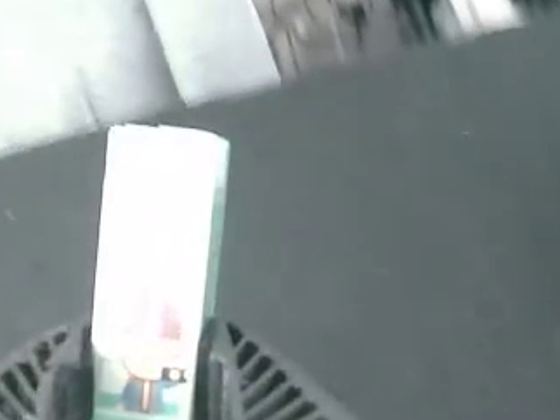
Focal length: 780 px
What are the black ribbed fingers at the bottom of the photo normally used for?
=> Gripping and holding objects.
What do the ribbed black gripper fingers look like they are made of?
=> They look like they are made of black plastic or rubber.
How far is pixel (181, 342) from me, looking through this camera (centimetres)? Leave out the unit.
=> 13.2
What's the z-distance of pixel (16, 259) from the camera (centimetres)? Leave out the unit.
=> 40.6
how far away is the point at (155, 288) from the camera in this shot
I need it in centimetres. Leave out the unit.
=> 13.1
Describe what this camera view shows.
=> A black gripper at the bottom of the view is holding an upright, mostly white object with a green side and a small colorful picture near its lower end. Behind it is a plain dark gray surface. Pale, flat shapes and a blurry, cluttered area are visible along the top.
